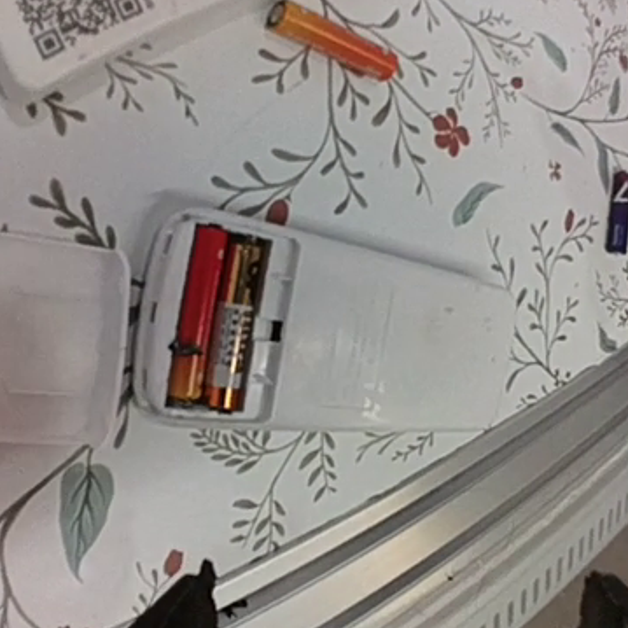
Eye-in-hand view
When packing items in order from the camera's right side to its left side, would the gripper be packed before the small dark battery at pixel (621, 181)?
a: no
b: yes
a
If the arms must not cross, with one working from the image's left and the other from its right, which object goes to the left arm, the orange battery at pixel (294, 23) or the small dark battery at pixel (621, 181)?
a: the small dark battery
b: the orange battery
b
